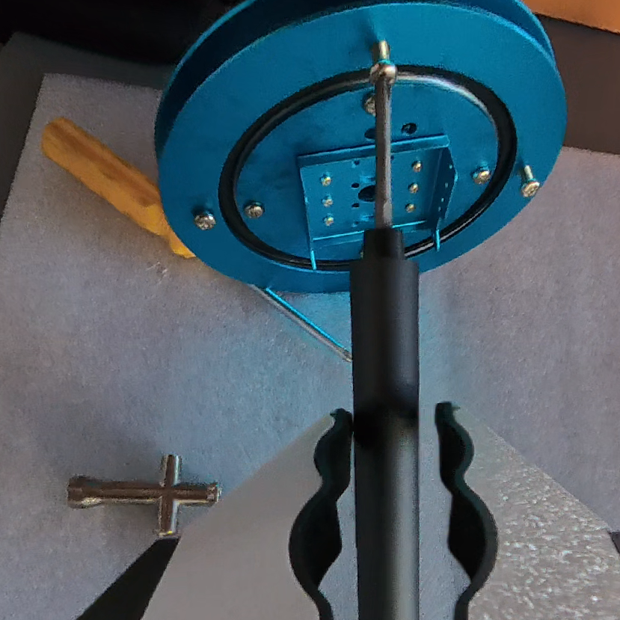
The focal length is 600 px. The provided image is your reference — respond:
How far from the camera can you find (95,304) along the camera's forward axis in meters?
0.25

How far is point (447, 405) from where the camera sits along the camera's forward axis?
0.14 meters

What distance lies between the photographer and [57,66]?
0.32 m

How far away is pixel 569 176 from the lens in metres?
0.29

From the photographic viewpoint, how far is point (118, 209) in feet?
0.89

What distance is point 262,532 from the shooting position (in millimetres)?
92

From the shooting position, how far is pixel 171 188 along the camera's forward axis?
188 millimetres

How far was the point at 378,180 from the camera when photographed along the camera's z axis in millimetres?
152
